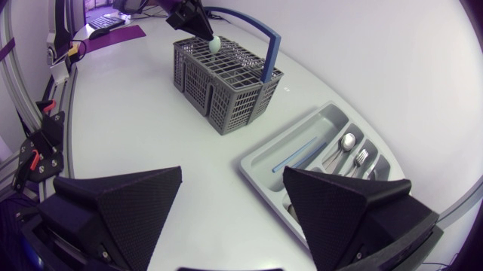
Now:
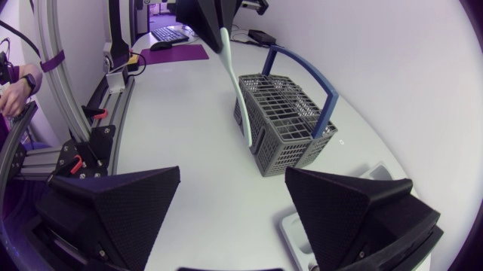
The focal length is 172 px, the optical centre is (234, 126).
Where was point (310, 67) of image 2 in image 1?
[241, 14]
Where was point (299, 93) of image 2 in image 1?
[237, 48]
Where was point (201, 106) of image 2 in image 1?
[142, 77]
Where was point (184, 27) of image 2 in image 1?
[120, 13]
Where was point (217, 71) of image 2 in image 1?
[155, 46]
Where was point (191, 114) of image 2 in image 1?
[134, 86]
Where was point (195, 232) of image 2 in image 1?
hidden
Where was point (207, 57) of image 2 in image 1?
[144, 34]
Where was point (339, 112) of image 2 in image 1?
[280, 66]
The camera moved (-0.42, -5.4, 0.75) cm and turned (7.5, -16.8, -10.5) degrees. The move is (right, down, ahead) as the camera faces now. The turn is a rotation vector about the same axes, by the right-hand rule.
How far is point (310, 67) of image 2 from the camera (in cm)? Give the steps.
In image 1: (241, 14)
Lens distortion: too large to triangulate
Estimated depth ≈ 26.0 cm
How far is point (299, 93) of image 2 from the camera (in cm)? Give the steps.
In image 1: (237, 48)
Lens distortion: too large to triangulate
Estimated depth ≈ 38.8 cm
